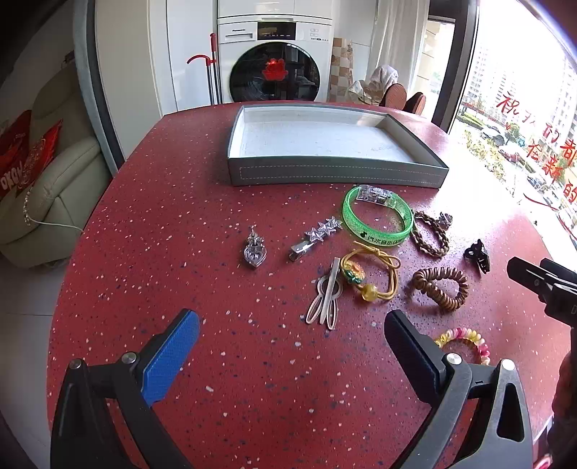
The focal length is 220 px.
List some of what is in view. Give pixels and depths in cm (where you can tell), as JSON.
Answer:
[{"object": "red-handled mop", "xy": [214, 63]}, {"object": "cream sofa", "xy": [54, 188]}, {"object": "white front-loading washing machine", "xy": [275, 69], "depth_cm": 91.6}]

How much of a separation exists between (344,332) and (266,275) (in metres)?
0.076

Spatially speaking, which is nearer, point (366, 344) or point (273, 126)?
point (366, 344)

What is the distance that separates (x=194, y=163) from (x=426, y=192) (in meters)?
0.355

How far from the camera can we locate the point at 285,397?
4.67 inches

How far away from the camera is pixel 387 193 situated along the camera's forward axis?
0.804ft

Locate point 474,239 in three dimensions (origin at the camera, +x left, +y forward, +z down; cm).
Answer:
(-24.6, 22.3, -1.0)

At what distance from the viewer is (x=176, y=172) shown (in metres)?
0.289

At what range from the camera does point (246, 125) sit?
15.06 inches

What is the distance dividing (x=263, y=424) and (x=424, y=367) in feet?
0.338

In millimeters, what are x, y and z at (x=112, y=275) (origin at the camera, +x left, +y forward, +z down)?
(178, 168, 29)

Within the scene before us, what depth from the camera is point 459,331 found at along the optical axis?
13.7 cm

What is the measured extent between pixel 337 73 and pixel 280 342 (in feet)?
4.801

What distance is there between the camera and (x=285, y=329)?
150mm

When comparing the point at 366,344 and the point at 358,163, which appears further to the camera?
the point at 358,163

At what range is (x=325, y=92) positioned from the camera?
3.607 ft

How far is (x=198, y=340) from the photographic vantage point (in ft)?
0.459

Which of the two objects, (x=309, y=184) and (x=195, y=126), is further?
(x=195, y=126)
